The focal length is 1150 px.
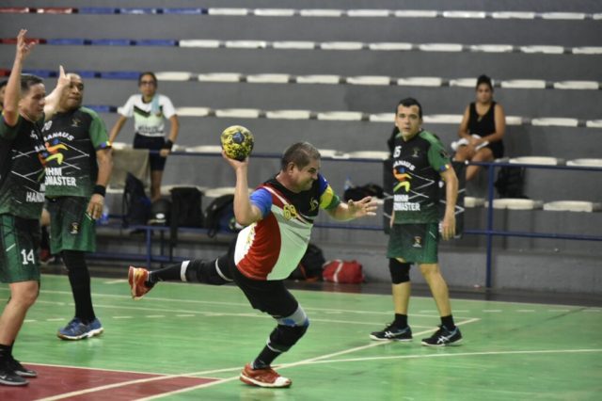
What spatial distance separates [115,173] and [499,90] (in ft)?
20.5

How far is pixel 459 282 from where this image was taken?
15.4 metres

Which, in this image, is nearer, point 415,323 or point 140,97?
point 415,323

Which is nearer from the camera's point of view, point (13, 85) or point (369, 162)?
point (13, 85)

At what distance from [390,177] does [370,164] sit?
227cm

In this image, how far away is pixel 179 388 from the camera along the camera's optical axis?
7664mm

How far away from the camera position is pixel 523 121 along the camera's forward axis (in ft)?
57.5

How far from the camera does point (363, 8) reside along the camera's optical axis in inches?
841

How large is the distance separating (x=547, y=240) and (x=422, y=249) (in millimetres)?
6229

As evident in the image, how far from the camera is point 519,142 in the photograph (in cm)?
1744

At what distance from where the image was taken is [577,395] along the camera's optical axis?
780 centimetres

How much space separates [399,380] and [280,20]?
548 inches

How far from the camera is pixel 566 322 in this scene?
11984 millimetres

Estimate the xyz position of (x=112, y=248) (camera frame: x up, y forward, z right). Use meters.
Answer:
(-0.72, 17.30, -2.84)

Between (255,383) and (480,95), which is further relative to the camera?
(480,95)

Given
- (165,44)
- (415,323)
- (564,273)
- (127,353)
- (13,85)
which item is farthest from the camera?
(165,44)

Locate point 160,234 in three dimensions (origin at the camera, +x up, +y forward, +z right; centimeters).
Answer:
(-50, 1681, -206)

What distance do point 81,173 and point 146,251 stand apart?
694 cm

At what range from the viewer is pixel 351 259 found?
15.9 metres

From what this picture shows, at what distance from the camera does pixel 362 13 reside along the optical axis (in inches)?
821

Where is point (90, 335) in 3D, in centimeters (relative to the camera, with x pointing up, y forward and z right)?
(-117, 991, -182)

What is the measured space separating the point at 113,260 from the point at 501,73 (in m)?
7.11

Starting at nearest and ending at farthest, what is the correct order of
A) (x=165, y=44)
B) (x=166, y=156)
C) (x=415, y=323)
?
(x=415, y=323)
(x=166, y=156)
(x=165, y=44)
